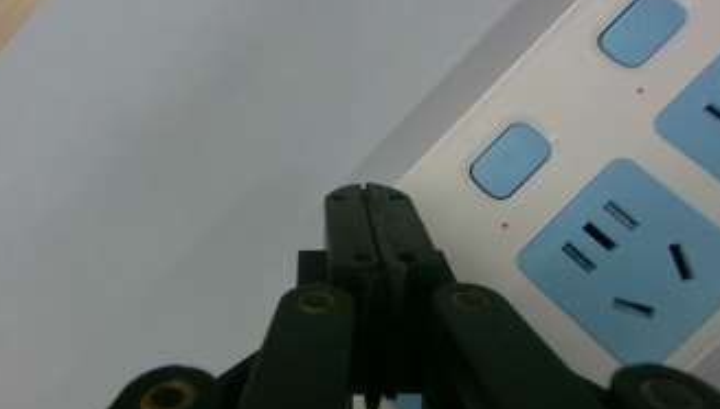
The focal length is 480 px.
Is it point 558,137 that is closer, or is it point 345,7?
point 558,137

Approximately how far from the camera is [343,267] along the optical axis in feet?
0.26

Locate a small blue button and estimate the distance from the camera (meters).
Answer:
(510, 159), 0.114 meters

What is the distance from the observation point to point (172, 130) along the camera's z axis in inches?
6.52

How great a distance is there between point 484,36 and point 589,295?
8.4 centimetres

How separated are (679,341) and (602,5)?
7.6 centimetres

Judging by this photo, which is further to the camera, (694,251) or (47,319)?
(47,319)

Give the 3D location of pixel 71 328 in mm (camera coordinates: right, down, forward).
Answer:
(-103, 44, 162)

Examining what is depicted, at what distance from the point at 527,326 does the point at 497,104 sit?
0.06 metres

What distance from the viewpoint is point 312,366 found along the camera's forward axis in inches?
2.34

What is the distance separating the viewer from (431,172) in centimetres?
11.7

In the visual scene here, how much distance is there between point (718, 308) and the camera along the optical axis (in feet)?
0.34

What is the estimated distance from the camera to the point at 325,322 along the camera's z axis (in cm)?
6.8

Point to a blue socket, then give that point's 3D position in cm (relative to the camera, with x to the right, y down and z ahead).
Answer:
[637, 258], at (5.9, 1.1, 10.6)

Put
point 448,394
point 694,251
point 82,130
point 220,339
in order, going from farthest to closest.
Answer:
point 82,130 → point 220,339 → point 694,251 → point 448,394

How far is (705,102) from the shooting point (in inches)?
4.24

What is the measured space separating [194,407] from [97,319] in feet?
0.42

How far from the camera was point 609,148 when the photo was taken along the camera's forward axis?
0.362 ft

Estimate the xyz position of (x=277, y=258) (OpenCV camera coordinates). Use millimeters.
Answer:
(-27, 17, 152)
